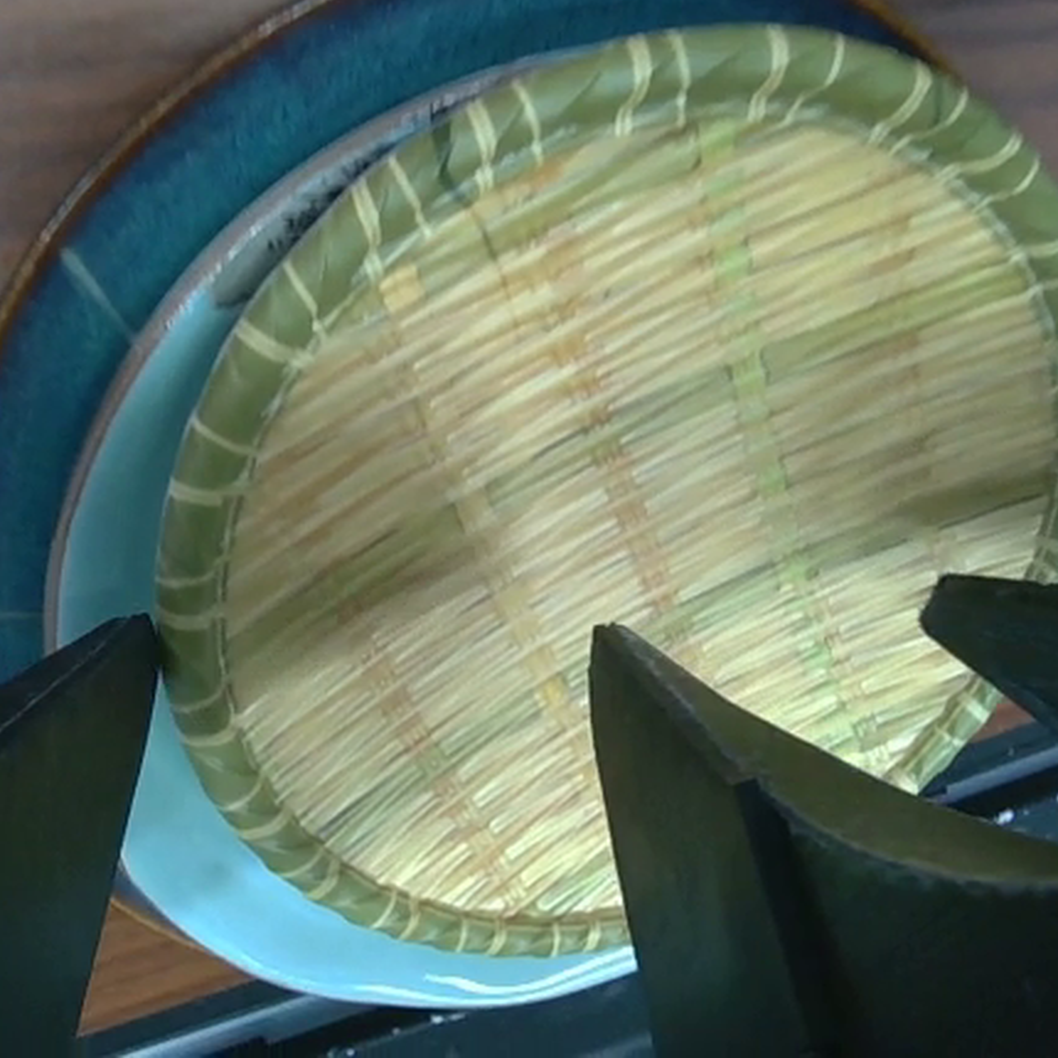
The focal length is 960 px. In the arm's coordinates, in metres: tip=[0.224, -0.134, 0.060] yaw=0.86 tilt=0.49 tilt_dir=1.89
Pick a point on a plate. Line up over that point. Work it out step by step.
Plate: at (463, 6)
Going straight down, the gripper lands at: (349, 587)
Gap right in the picture: about 0.019 m
Gap up in the picture: about 0.089 m
Picture right, in the arm's axes = (cos(yaw), sin(yaw)) = (cos(0.86), sin(0.86)) = (0.652, 0.758)
Picture up, in the arm's axes = (-sin(yaw), cos(yaw)) = (-0.758, 0.652)
Move = gap right * picture right + gap up * picture up = 0.019 * (0.652, 0.758) + 0.089 * (-0.758, 0.652) = (-0.055, 0.072) m
Goal = tip + move = (0.224, -0.134) + (-0.055, 0.072) = (0.169, -0.062) m
Length of the move = sqrt((-0.055)^2 + 0.072^2) = 0.091 m
Lined up before the move (within 0.02 m)? 0.091 >= 0.02, so no
